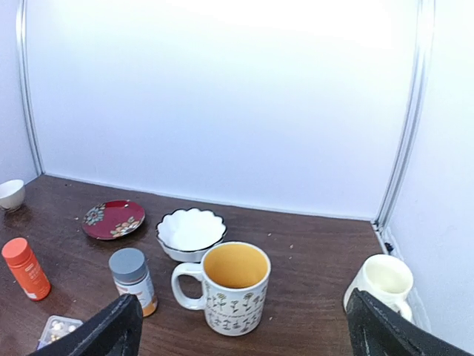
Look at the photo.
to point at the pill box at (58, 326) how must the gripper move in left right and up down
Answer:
0.289 m to the left and 0.239 m down
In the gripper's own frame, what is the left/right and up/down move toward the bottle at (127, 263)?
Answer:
0.153 m to the left and 0.140 m down
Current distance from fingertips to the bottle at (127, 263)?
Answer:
About 0.264 m
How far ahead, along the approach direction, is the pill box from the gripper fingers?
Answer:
About 0.091 m
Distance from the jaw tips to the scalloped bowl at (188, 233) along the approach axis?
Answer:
About 0.363 m
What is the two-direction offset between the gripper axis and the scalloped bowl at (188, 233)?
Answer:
0.113 m to the left and 0.231 m down
